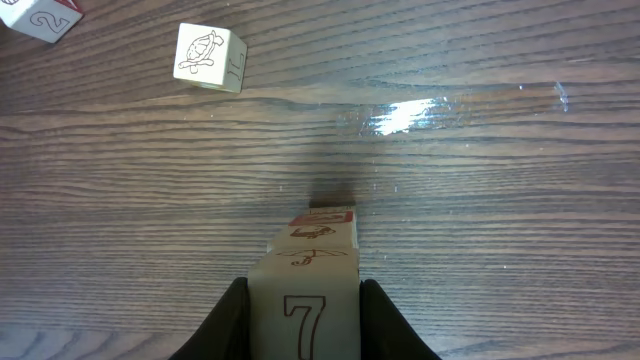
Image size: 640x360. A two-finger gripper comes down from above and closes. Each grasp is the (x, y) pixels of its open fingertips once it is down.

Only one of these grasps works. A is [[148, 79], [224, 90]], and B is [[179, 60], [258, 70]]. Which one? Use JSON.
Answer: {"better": "B", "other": "finger_hits_object"}

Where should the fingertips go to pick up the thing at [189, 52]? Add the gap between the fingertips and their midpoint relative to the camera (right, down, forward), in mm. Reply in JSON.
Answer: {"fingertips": [[204, 102], [236, 25]], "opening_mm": 50, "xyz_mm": [-60, -71, 201]}

